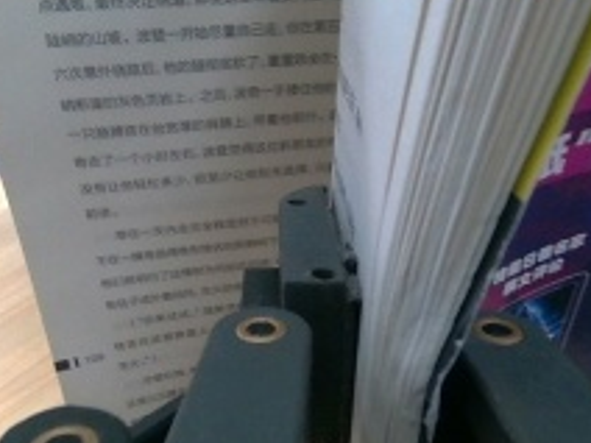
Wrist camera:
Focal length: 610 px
Give the depth of the spot at x=586, y=137 relative to the camera. In cm, please.
14.7 cm or so.
Identify the one closer to the camera: the spot at x=584, y=238 or the spot at x=355, y=299.
The spot at x=355, y=299 sits closer.
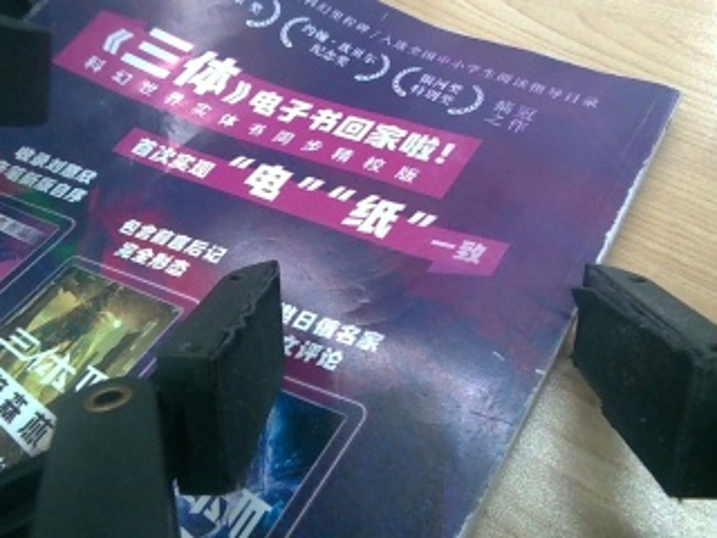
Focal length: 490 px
Give the depth of the spot at x=489, y=86 relative to the camera. In cm, please.
14.3 cm or so.
Identify the one closer to the camera: the spot at x=272, y=84 or the spot at x=518, y=294.
The spot at x=518, y=294 sits closer.
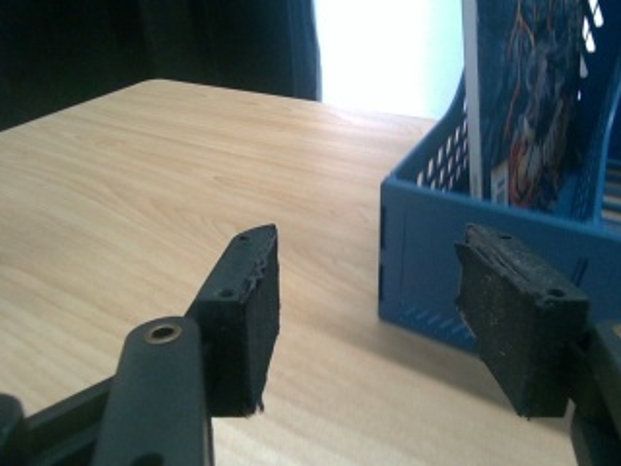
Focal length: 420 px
Give the depth of the spot at x=488, y=377 relative to the camera. In cm, please.
20.3 cm or so.
Identify the one closer to the camera: the spot at x=208, y=68 or the spot at x=377, y=72.
The spot at x=208, y=68 sits closer.
